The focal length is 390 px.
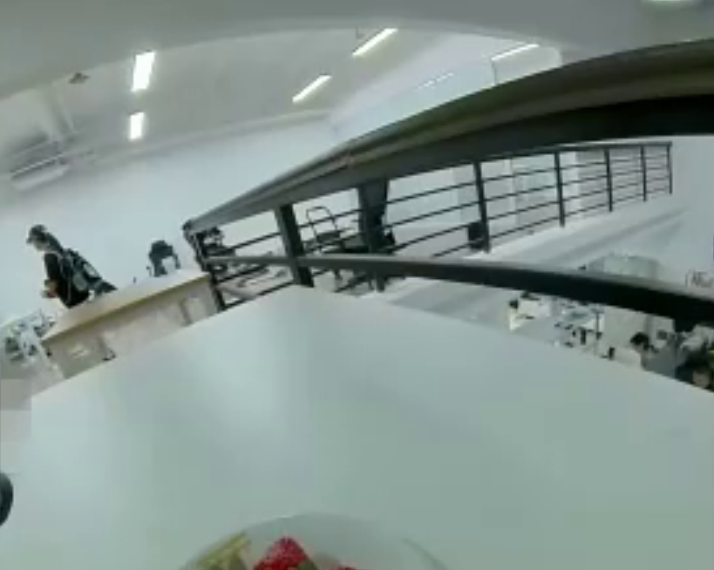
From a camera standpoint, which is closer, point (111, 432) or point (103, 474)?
point (103, 474)

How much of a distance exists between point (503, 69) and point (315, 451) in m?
6.047

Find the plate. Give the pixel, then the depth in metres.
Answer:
(422,558), 0.162 metres

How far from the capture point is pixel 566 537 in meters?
0.162

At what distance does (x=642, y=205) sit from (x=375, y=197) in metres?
4.402

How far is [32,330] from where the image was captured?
4395 millimetres

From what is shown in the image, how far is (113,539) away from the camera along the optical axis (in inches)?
8.29

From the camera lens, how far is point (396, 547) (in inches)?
6.61

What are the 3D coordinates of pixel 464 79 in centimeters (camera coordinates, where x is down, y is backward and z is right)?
(-283.7, -535.0, 146.9)

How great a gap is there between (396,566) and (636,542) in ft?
0.406

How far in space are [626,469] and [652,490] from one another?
0.022 metres

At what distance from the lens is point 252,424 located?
1.117ft

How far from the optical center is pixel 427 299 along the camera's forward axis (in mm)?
3147

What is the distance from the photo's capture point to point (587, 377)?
30.2 cm

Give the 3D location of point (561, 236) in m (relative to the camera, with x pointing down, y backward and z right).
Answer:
(-0.592, -4.192, 2.198)

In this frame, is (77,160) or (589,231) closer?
(589,231)

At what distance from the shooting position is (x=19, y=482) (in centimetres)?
30.4

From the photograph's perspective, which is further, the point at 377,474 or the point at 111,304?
the point at 111,304
